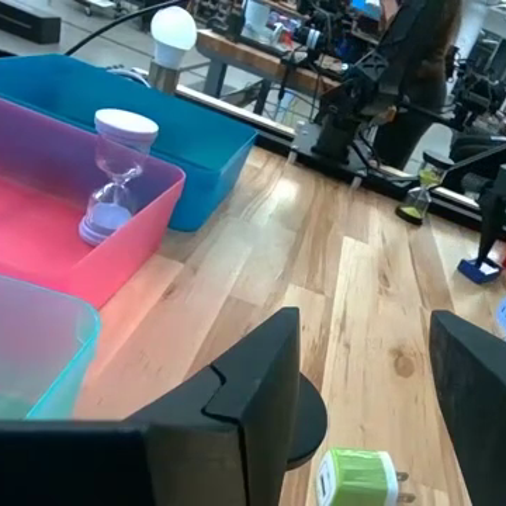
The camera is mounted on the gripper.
The green charger at (x=353, y=477) is the destination. Which way should the purple hourglass at (x=117, y=167) be pushed: left or right?

Right.

In the image, does the purple hourglass at (x=117, y=167) appear up or down from the green charger at (x=353, y=477)?

Up.

Would you say the purple hourglass at (x=117, y=167) is farther from the viewer than the green charger at (x=353, y=477), or closer to the viewer?

Farther.

